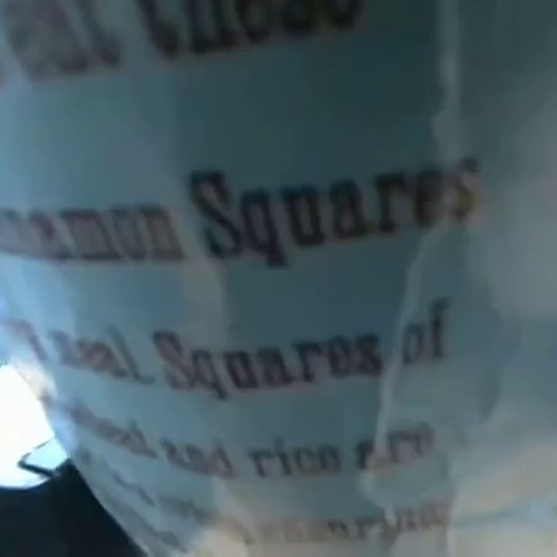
Q: The cereal box at [269, 265] sits on which side of the fingers, left or right?
A: Left.
Q: How far from the camera would you say the cereal box at [269, 265] is, in centimetres?
A: 4.5 centimeters.
